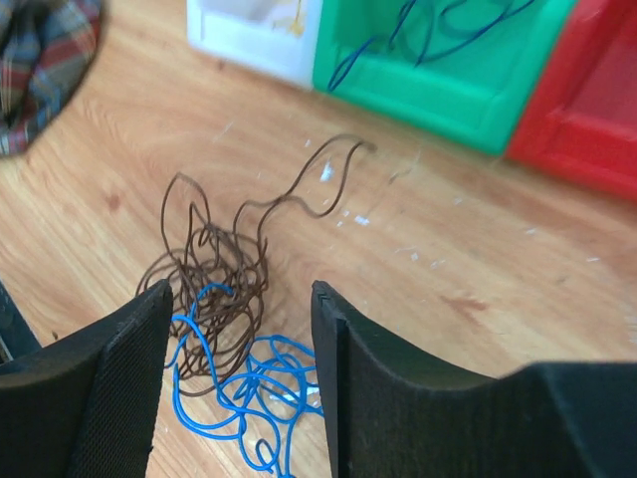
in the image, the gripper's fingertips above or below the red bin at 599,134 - below
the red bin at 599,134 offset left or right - right 15.3 centimeters
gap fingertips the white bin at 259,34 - 20.5 centimeters
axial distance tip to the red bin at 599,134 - 7.2 centimeters
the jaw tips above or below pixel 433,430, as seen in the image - above
